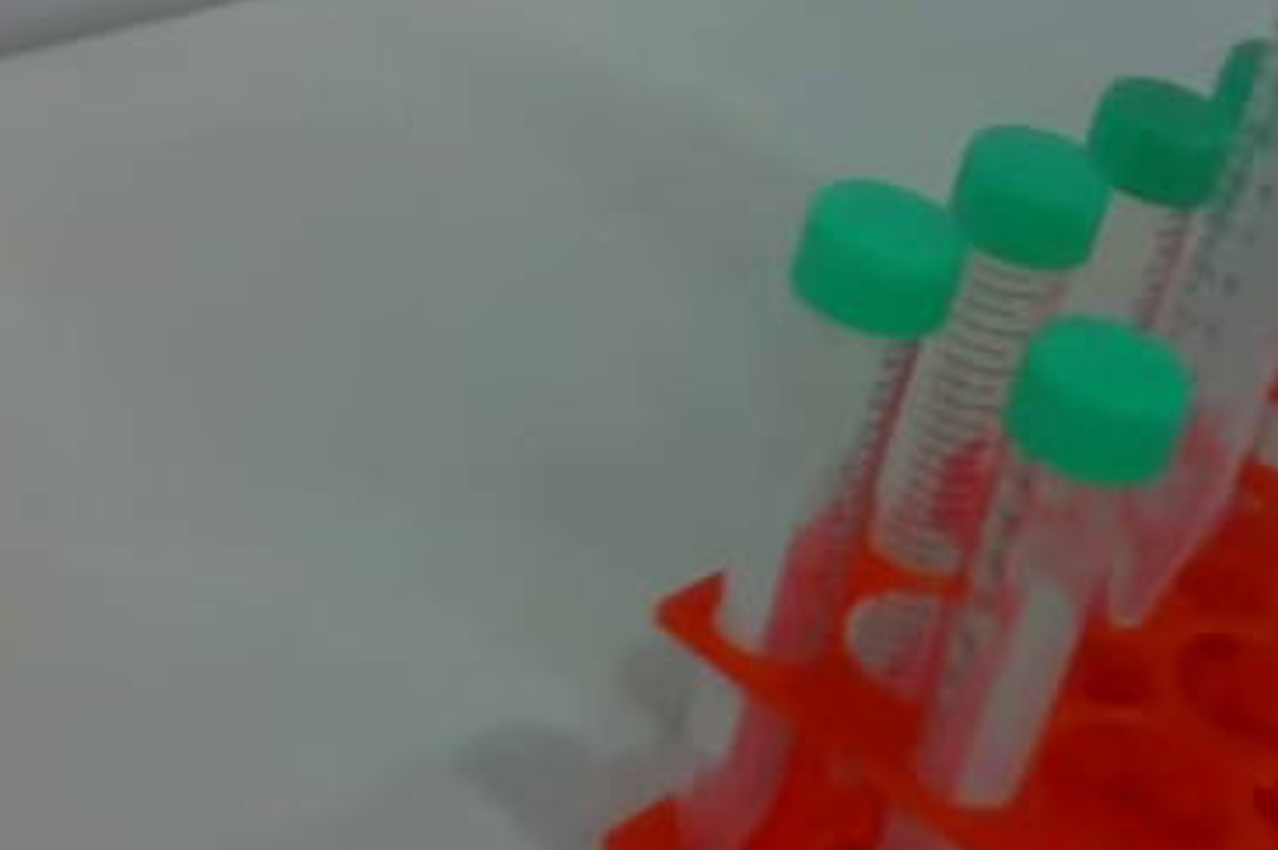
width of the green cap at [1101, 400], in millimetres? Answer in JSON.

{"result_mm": 20}

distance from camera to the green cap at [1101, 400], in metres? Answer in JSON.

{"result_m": 0.246}

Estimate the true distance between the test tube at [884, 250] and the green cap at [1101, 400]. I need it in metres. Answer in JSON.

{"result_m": 0.034}

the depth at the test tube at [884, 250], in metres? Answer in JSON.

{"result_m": 0.257}

